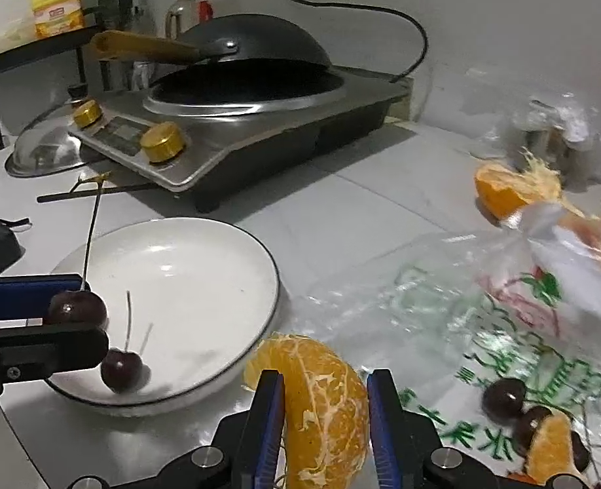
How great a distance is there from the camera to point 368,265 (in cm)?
25.4

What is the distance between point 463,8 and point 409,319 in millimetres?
538

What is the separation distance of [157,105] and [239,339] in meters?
0.329

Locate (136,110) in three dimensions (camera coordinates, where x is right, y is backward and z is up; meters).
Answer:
(-0.209, -0.465, 0.172)

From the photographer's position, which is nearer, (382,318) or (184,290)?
(382,318)

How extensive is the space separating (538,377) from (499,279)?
0.073 meters

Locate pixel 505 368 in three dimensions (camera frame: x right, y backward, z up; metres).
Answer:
(0.137, -0.236, -0.082)

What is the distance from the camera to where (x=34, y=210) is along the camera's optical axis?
0.433m

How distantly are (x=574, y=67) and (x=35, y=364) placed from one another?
67.4 centimetres

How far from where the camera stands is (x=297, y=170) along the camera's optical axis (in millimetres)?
486

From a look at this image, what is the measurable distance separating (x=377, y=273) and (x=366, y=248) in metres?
0.105

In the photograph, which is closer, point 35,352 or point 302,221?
point 35,352

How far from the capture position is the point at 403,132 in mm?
613

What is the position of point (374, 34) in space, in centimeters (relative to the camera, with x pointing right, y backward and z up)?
(12.3, -63.3, 37.2)

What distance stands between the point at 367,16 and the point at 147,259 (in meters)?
0.566

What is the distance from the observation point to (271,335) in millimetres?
231

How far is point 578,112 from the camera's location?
15.90 inches

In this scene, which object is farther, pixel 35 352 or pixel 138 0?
pixel 138 0

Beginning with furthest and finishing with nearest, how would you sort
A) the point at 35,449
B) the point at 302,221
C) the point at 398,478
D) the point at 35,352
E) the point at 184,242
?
1. the point at 302,221
2. the point at 184,242
3. the point at 35,449
4. the point at 35,352
5. the point at 398,478

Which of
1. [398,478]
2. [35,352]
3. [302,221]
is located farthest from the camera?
[302,221]

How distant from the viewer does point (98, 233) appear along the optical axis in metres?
0.382

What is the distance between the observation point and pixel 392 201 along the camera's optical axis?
0.423 meters

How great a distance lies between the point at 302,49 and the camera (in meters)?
0.547
